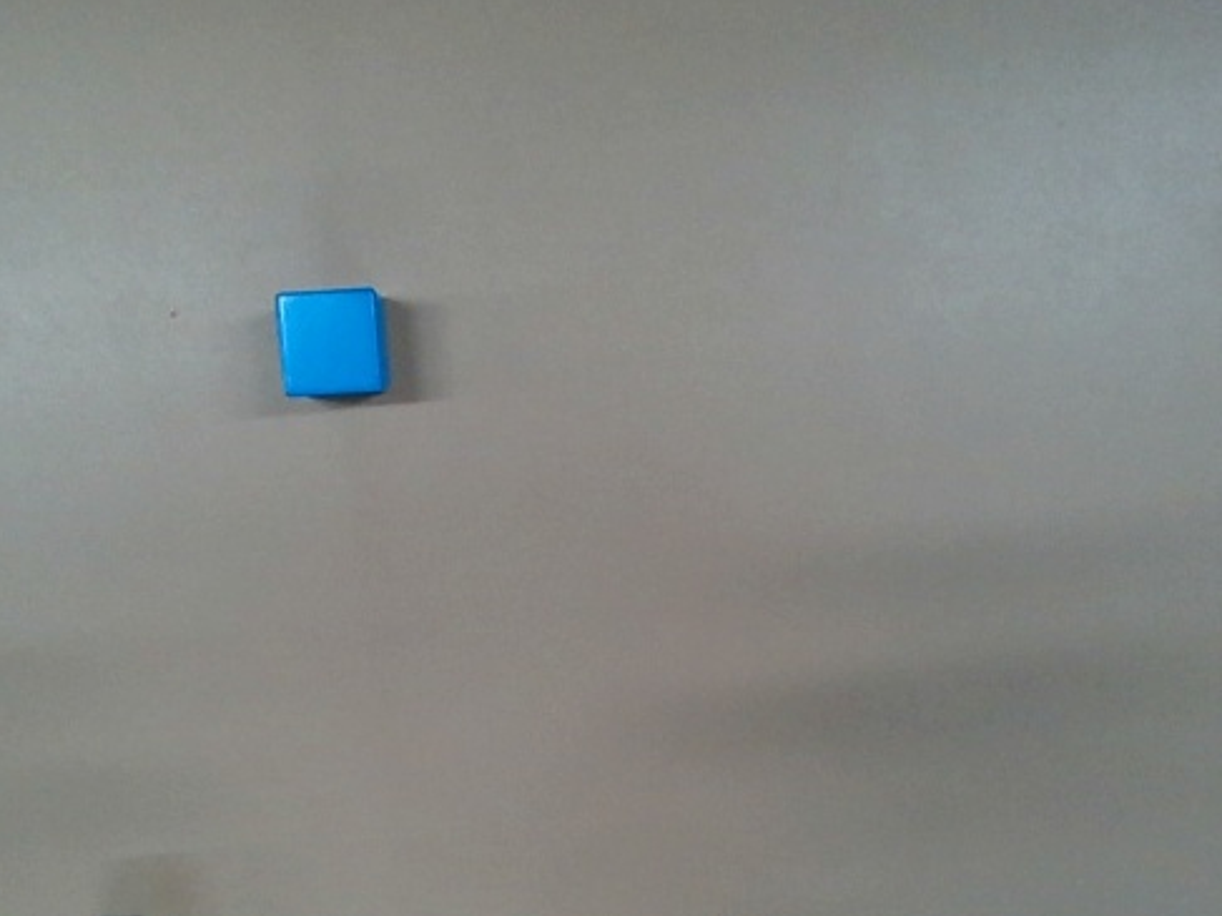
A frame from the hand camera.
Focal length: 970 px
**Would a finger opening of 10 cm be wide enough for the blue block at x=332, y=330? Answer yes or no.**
yes

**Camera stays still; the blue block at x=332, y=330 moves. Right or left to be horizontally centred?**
right

